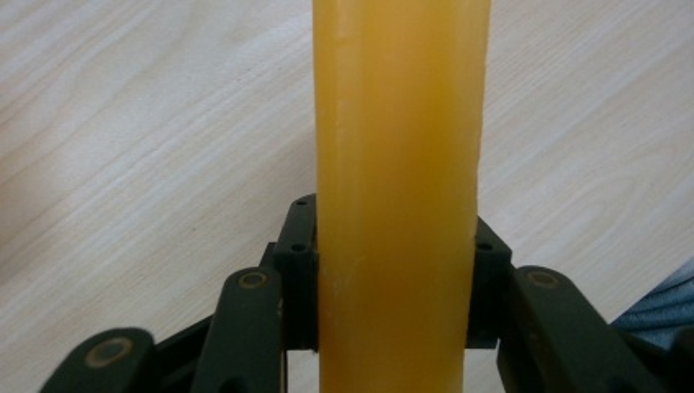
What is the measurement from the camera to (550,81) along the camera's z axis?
7.43 inches

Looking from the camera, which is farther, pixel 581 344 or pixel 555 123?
pixel 555 123

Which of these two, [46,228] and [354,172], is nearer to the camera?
[354,172]

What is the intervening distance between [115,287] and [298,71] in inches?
5.33

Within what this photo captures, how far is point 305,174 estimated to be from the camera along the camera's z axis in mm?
175

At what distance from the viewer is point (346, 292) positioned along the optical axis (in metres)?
0.070

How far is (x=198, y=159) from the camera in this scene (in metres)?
0.168

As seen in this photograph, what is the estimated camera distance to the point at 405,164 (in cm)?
6.3

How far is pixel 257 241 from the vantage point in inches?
6.91

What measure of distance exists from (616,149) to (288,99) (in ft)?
0.599

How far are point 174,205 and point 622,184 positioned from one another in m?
0.242

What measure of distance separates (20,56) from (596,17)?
280mm

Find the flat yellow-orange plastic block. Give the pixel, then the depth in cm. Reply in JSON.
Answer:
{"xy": [401, 187], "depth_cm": 6.4}

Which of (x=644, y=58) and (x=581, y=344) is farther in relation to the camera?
(x=644, y=58)

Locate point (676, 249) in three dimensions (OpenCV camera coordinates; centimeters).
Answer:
(19.7, 3.2, 21.0)

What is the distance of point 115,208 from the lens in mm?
165

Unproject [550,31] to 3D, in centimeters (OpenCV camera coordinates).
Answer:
(10.7, -8.7, 18.6)

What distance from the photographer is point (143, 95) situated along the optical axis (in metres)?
0.162
